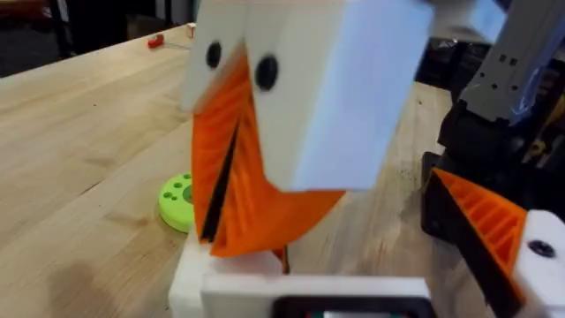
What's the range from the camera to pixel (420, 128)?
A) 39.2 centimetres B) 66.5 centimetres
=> B
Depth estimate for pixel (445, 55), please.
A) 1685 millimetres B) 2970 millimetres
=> A
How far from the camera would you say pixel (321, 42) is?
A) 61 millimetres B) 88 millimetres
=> B
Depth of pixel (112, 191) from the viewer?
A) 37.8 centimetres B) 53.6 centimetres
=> A
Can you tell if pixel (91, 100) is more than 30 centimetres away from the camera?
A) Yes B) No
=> A
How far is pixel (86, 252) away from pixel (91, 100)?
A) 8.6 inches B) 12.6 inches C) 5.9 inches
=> B
